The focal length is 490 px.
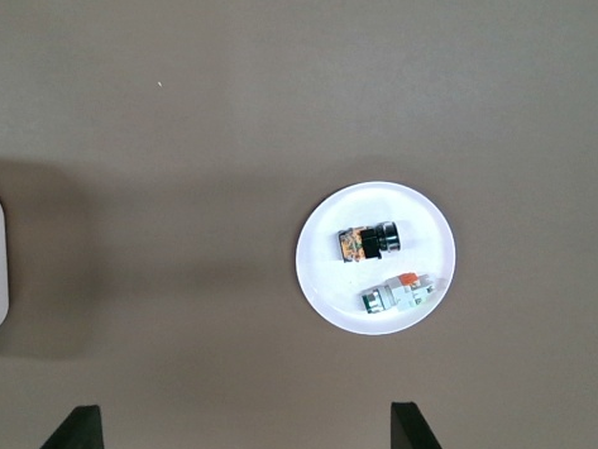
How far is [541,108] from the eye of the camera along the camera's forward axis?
55.7cm

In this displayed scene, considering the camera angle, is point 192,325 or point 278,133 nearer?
point 278,133

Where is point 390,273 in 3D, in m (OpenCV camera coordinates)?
(0.109, 0.059, 0.591)

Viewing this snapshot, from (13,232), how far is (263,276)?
31.8 centimetres

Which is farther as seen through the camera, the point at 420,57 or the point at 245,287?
the point at 245,287

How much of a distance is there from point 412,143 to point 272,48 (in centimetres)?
19.1

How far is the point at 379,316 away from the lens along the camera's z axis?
59.2 centimetres

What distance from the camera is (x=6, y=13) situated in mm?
546

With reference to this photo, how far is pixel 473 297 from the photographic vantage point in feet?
1.964

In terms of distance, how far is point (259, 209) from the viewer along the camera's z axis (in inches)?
22.97

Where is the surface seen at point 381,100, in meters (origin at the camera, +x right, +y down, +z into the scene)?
(0.092, -0.140, 0.559)

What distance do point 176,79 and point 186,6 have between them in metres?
0.079

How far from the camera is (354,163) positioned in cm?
57.2

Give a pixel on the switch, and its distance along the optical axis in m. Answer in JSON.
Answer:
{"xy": [401, 295], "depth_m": 0.572}

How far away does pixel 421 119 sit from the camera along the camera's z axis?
1.843 feet

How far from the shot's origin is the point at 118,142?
571 millimetres

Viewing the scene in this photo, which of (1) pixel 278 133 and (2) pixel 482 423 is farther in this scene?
(2) pixel 482 423

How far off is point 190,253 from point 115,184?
0.401 ft
